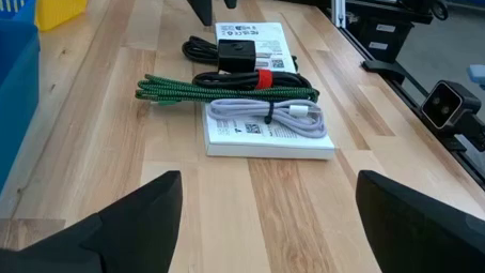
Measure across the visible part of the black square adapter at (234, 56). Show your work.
Real size ~ 4.1 cm
Opposite edges: (218, 56), (255, 56)
Apparent size = 255 - 218 = 37 px
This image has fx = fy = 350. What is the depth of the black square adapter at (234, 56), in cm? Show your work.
Distance = focal length * real size / apparent size = 350 * 4.1 / 37 = 38.8 cm
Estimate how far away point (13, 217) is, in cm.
23.1
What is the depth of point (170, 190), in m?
0.092
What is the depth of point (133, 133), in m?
0.325
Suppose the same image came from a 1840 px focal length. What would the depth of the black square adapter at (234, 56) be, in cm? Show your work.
Distance = focal length * real size / apparent size = 1840 * 4.1 / 37 = 203.9 cm
